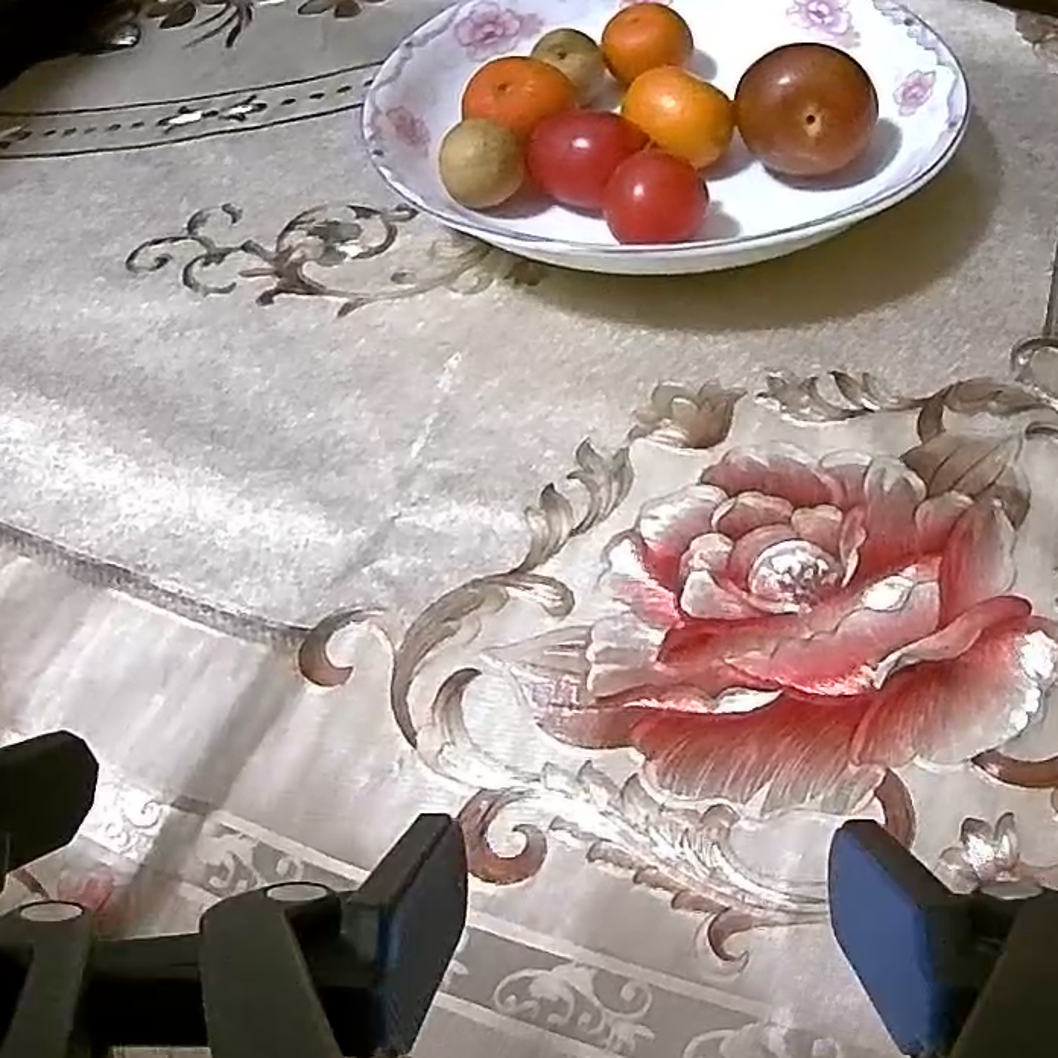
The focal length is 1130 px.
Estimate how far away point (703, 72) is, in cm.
35.9
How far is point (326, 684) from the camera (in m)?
0.23
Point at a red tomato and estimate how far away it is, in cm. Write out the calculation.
Pixel: (655, 201)
Endpoints: (604, 196), (707, 196)
Size in pixels = 707 - 604 = 103 px
Physical size ≈ 2.7 cm
Distance from the camera = focal length · physical size / size in pixels = 1130 · 2.7 / 103 = 29.6 cm
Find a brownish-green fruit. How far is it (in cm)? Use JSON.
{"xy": [807, 105], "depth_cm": 29.2}
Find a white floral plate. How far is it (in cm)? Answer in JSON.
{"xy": [739, 9], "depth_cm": 36.1}
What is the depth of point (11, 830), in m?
0.14
